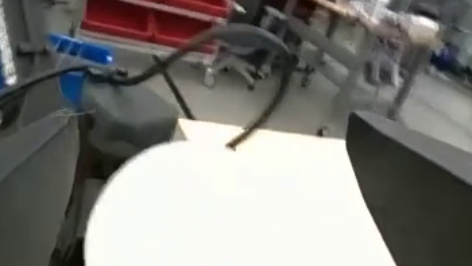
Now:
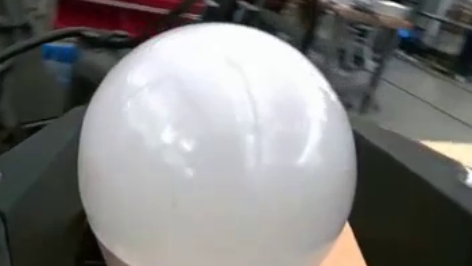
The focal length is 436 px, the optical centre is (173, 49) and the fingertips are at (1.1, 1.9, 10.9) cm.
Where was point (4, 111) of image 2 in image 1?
[16, 127]
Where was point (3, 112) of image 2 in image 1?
[15, 128]
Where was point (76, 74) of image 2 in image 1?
[80, 107]
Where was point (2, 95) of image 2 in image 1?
[17, 114]
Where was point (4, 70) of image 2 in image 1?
[20, 92]
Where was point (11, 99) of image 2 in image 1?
[22, 119]
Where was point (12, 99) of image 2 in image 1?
[23, 119]
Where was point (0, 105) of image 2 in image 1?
[14, 123]
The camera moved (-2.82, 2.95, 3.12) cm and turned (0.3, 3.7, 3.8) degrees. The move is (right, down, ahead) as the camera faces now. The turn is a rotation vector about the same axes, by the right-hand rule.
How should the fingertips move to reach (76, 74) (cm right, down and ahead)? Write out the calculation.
Match in image 1: (80, 107)
Lens distortion: small
Without the rotation = (80, 107) rotated by (-0.3, -3.7, -3.8) degrees = (54, 117)
Parallax in y = 117 - 74 = 43 px
Pixels from centre = 117 - 49 = 68 px
Depth = (focal length * move down - pixels from centre * move ahead) / parallax = (436 * 2.95 - 68 * 3.12) / 43 = (1286.2 - 212.16) / 43 = 1074.04 / 43 = 25.0 cm
Right of the camera = (x - centre x) * depth / focal length = (76 - 173) * 25.0 / 436 = -5.6 cm
Down from the camera = (y - centre y) * depth / focal length = (74 - 49) * 25.0 / 436 = 1.4 cm
From the fingertips = (right, down, depth) - fingertips = (-5.6, 1.4, 25.0) - (1.1, 1.9, 10.9) = (-6.7, -0.5, 14.1) cm
If I closed now, would that point be between the fingertips? no
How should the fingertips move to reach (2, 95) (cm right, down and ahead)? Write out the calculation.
Match in image 1: (17, 114)
Lens distortion: small
Without the rotation = (17, 114) rotated by (-0.3, -3.7, -3.8) degrees = (-11, 129)
Parallax in y = 129 - 95 = 34 px
Pixels from centre = 129 - 49 = 80 px
Depth = (focal length * move down - pixels from centre * move ahead) / parallax = (436 * 2.95 - 80 * 3.12) / 34 = (1286.2 - 249.6) / 34 = 1036.6 / 34 = 30.5 cm
Right of the camera = (x - centre x) * depth / focal length = (2 - 173) * 30.5 / 436 = -12.0 cm
Down from the camera = (y - centre y) * depth / focal length = (95 - 49) * 30.5 / 436 = 3.2 cm
From the fingertips = (right, down, depth) - fingertips = (-12.0, 3.2, 30.5) - (1.1, 1.9, 10.9) = (-13.1, 1.3, 19.6) cm
If I closed now, would that point be between the fingertips? no
